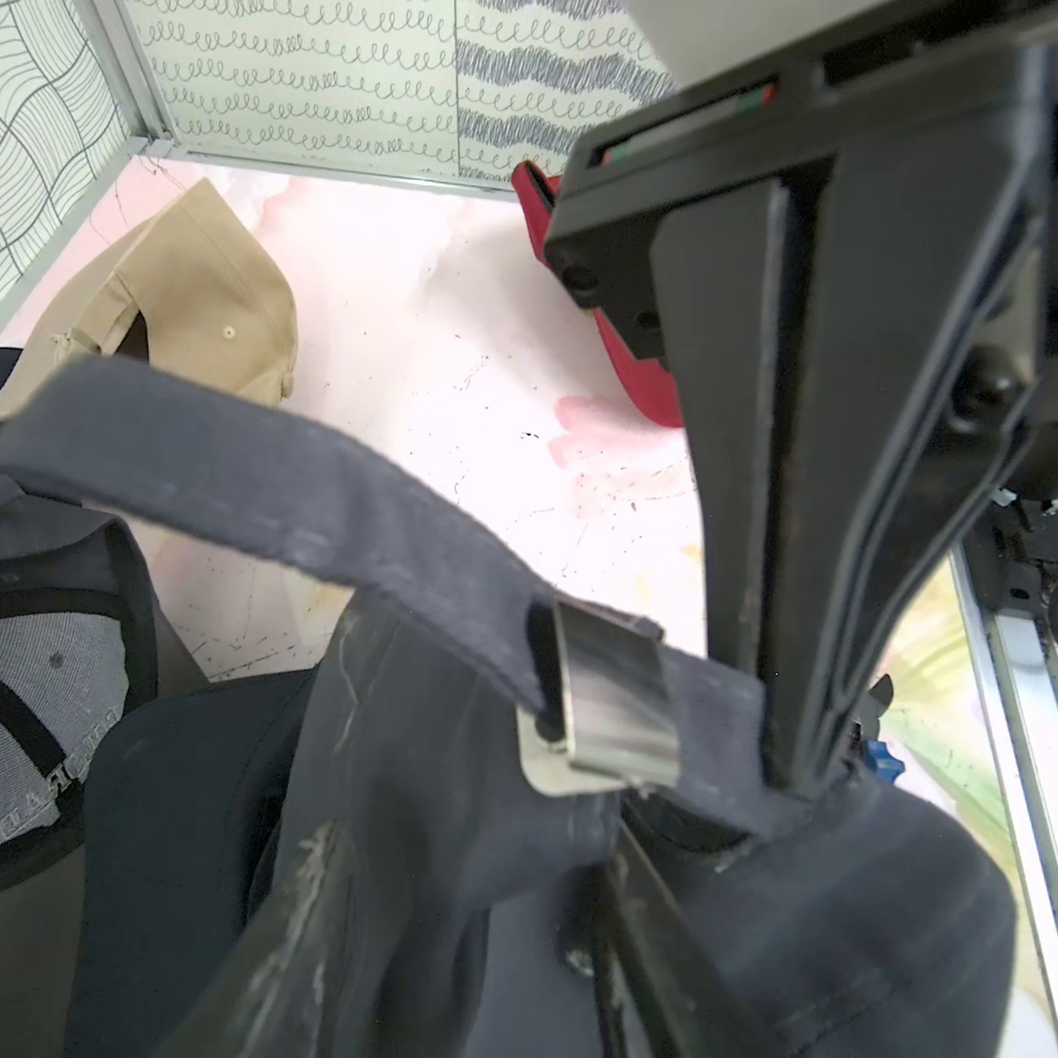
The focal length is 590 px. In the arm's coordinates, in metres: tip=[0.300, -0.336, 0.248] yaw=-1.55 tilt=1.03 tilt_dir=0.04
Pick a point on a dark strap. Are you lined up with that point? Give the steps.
Dark strap: pixel (188, 457)
Going straight down, the gripper lands at: (486, 891)
Error right in the picture ≈ -0.023 m
Error up in the picture ≈ 0.026 m
Picture right, in the arm's axes = (cos(yaw), sin(yaw)) = (cos(-1.55), sin(-1.55)) = (0.021, -1.000)
Picture up, in the arm's axes = (-sin(yaw), cos(yaw)) = (1.000, 0.021)
Move = error right · picture right + error up · picture up = -0.023 · (0.021, -1.000) + 0.026 · (1.000, 0.021) = (0.026, 0.024) m
Goal = tip + move = (0.300, -0.336) + (0.026, 0.024) = (0.326, -0.312) m
Length of the move = √(0.026² + 0.024²) = 0.035 m
Lined up (within 0.02 m)? 0.035 ≥ 0.02, so no
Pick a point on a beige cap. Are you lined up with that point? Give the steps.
Beige cap: pixel (188, 270)
Going straight down, the gripper lands at: (486, 891)
Error right in the picture ≈ -0.194 m
Error up in the picture ≈ 0.340 m
Picture right, in the arm's axes = (cos(yaw), sin(yaw)) = (cos(-1.55), sin(-1.55)) = (0.021, -1.000)
Picture up, in the arm's axes = (-sin(yaw), cos(yaw)) = (1.000, 0.021)
Move = error right · picture right + error up · picture up = -0.194 · (0.021, -1.000) + 0.340 · (1.000, 0.021) = (0.336, 0.201) m
Goal = tip + move = (0.300, -0.336) + (0.336, 0.201) = (0.636, -0.135) m
Length of the move = √(0.336² + 0.201²) = 0.392 m
Lined up (within 0.02 m)? 0.392 ≥ 0.02, so no
